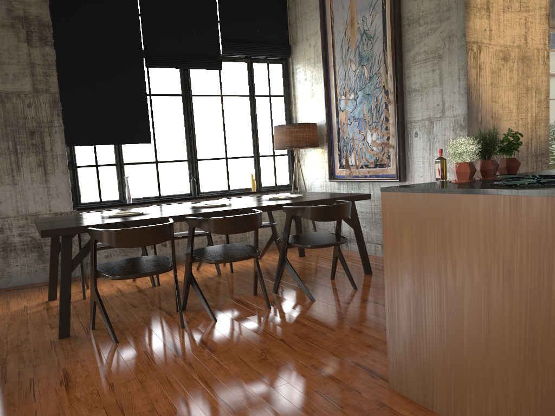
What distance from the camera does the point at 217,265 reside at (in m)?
6.54

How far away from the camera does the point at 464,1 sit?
526 centimetres

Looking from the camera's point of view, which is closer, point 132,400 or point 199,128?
point 132,400

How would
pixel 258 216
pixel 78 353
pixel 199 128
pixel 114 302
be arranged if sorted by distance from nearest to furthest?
1. pixel 78 353
2. pixel 258 216
3. pixel 114 302
4. pixel 199 128

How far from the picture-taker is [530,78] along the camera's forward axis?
5876 millimetres

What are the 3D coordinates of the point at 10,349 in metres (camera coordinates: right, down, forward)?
(-2.32, 1.09, 4.18)

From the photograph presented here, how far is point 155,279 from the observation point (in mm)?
6498

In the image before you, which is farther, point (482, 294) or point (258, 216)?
point (258, 216)

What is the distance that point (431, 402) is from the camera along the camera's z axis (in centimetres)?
270

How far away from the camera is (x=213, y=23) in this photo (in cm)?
774

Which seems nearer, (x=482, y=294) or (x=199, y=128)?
(x=482, y=294)

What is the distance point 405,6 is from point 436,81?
1107 mm

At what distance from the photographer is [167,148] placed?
7630mm

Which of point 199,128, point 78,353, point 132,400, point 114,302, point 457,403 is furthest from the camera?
point 199,128

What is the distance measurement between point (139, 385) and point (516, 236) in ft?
8.35

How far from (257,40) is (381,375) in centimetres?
649

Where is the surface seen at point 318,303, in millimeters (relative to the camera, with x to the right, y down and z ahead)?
(423, 819, 4906)

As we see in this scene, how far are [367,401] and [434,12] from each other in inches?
184

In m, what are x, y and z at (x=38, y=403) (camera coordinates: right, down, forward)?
(-1.55, 1.17, 3.12)

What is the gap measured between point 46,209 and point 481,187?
20.2 ft

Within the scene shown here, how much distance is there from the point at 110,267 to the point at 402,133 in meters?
3.98

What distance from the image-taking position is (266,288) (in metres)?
5.65

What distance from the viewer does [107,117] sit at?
279 inches
